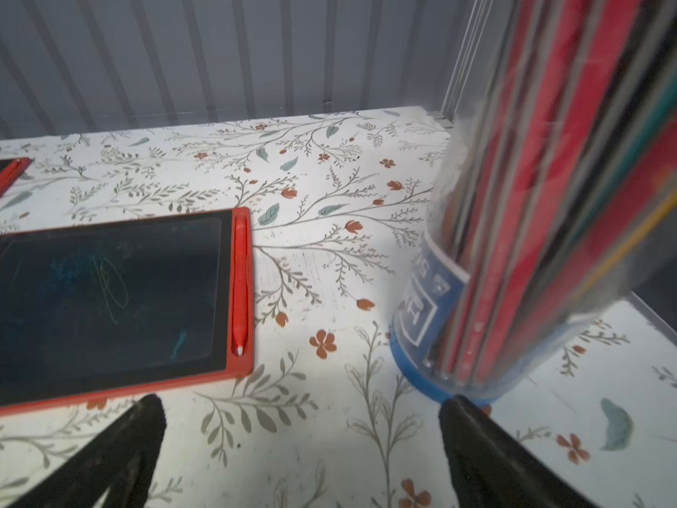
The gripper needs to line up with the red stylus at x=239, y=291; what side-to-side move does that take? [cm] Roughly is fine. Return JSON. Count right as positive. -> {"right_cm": -5}
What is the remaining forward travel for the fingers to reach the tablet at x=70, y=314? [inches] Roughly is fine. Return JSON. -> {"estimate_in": 3}
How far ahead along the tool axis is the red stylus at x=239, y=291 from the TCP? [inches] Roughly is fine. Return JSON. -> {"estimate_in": 4}
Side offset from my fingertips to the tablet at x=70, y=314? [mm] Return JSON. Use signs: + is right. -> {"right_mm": -156}
